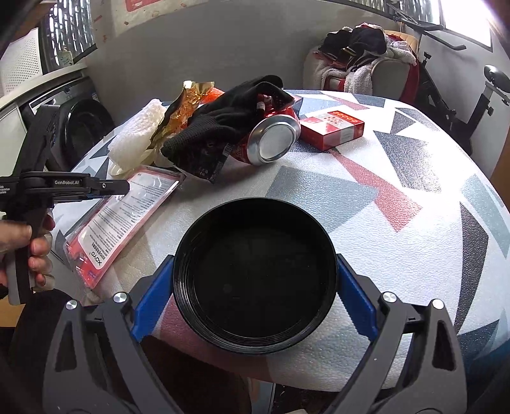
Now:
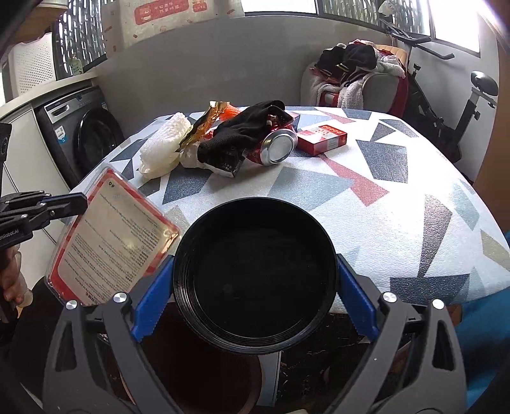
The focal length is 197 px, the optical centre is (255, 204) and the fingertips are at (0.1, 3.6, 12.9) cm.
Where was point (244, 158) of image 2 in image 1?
[225, 157]
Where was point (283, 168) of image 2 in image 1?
[281, 168]
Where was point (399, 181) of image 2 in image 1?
[431, 189]
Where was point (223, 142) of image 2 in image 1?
[195, 137]
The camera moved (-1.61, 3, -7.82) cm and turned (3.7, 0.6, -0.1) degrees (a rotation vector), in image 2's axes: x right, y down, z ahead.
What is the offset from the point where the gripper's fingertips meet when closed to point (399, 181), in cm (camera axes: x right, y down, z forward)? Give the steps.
Match in image 1: (431, 189)
Lens distortion: too large to triangulate
Depth by eye: about 24.0 cm
Right of the camera: about 22.0 cm
Down from the camera: about -3.6 cm
Offset = (right, down, depth) - fingertips = (22.0, -3.6, 24.0) - (0.1, 3.6, 12.9) = (21.9, -7.2, 11.1) cm
Would the fingertips close on that exact spot? no
